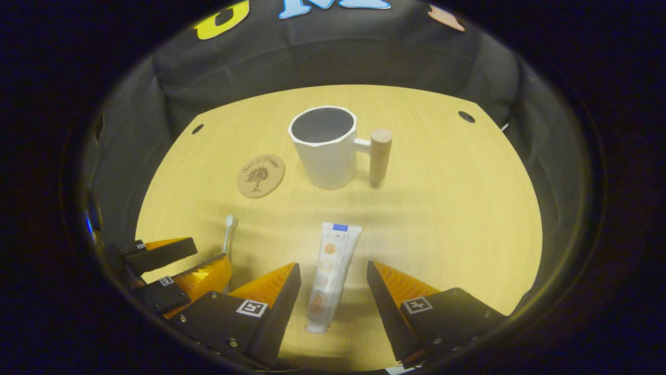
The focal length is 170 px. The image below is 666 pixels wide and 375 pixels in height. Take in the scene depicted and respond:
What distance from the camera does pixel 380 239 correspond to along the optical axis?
0.618 ft

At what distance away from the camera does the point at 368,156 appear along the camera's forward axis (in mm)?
257

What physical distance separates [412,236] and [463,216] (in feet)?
0.306

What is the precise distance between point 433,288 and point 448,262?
0.377ft

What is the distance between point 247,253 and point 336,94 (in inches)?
18.03

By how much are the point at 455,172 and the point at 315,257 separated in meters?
0.262

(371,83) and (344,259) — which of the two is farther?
(371,83)

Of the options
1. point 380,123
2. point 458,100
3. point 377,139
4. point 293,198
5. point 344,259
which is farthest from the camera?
point 458,100

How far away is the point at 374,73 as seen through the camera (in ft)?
1.313

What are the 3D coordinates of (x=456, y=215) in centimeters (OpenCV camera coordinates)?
(17.5, 3.8, 19.0)

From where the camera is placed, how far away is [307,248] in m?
0.189

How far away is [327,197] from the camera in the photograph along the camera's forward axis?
22.4 cm

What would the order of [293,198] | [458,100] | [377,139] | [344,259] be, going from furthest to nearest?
[458,100] > [293,198] > [344,259] > [377,139]

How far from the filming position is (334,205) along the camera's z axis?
21.7 centimetres

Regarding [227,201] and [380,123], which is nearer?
[227,201]

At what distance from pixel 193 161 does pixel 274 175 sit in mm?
268

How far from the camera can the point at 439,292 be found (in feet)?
0.222

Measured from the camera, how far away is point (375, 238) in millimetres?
190

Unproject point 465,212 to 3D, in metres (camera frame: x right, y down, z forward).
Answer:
(0.196, 0.035, 0.189)

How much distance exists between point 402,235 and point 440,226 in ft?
0.193

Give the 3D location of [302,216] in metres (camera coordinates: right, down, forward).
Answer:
(-0.040, 0.036, 0.212)

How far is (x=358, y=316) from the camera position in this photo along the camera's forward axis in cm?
14.0

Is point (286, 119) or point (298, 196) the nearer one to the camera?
point (298, 196)
